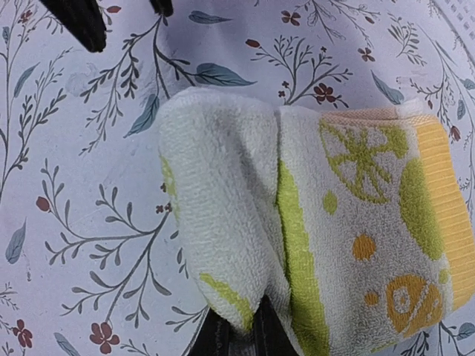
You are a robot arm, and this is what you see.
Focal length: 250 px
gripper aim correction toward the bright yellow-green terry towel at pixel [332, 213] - 3.7 centimetres right, 3.2 centimetres up
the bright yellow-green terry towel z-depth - 9.8 centimetres
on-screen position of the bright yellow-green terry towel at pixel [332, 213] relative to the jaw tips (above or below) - above
